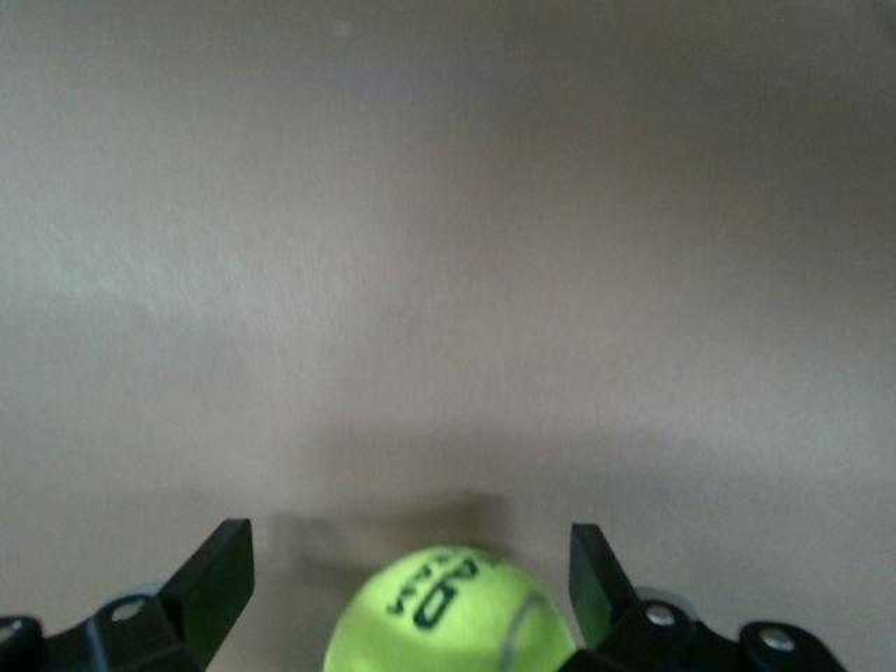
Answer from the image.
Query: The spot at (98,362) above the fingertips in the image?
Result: yes
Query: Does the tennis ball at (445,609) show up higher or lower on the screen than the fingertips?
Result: lower
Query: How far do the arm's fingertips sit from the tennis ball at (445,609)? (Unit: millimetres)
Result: 38
